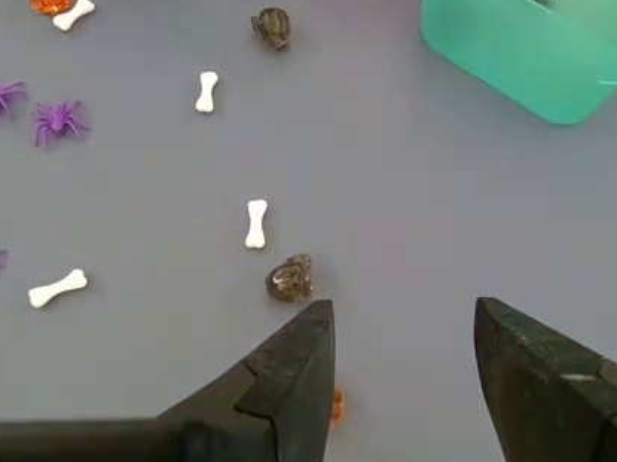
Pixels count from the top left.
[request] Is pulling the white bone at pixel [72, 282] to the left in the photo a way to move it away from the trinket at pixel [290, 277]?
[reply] Yes
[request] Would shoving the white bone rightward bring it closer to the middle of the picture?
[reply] Yes
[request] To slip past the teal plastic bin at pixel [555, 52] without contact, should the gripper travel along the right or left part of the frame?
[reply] Left
